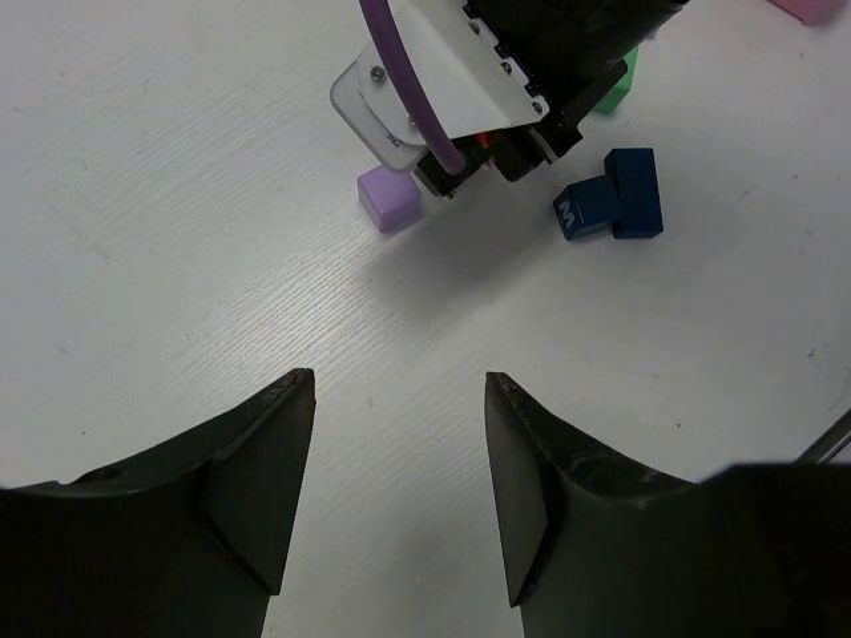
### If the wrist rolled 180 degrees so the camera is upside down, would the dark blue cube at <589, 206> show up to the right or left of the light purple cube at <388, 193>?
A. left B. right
A

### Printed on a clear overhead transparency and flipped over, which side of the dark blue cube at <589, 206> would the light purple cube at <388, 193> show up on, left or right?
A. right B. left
A

